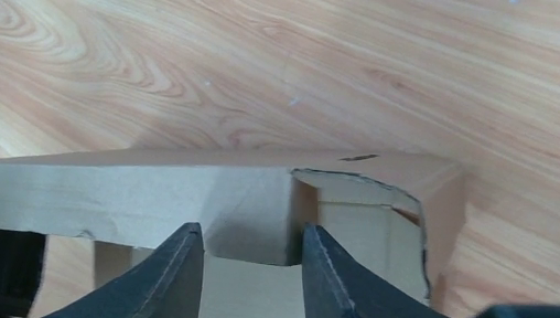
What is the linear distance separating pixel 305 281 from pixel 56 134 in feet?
1.054

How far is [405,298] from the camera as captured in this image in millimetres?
87

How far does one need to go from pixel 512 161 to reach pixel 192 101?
7.80 inches

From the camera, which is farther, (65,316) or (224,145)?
(224,145)

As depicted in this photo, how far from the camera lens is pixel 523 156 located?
0.240 m

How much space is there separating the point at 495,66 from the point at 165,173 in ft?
0.581

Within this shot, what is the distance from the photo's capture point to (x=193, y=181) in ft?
0.518

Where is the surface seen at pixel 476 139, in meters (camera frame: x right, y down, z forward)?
(0.101, -0.010, 0.249)

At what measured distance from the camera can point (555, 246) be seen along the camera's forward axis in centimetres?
23.4

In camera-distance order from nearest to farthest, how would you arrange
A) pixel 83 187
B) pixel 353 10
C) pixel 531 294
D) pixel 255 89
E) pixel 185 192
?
1. pixel 185 192
2. pixel 83 187
3. pixel 531 294
4. pixel 353 10
5. pixel 255 89

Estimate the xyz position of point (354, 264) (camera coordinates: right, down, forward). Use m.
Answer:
(0.016, 0.024, 0.106)

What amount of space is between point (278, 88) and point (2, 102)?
272 millimetres

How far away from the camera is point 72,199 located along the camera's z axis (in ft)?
0.605

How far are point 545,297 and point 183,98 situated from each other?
24.3cm

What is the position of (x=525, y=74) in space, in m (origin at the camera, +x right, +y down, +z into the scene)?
(0.120, -0.041, 0.241)

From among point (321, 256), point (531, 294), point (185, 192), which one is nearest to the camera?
point (321, 256)

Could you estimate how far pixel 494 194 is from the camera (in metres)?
0.246

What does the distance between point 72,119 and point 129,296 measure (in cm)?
32.5

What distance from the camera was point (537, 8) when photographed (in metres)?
0.238

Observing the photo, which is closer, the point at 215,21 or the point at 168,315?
the point at 168,315

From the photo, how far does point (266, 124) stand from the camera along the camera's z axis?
11.82 inches

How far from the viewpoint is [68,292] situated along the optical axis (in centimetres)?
37.5

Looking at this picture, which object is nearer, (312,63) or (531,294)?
(531,294)
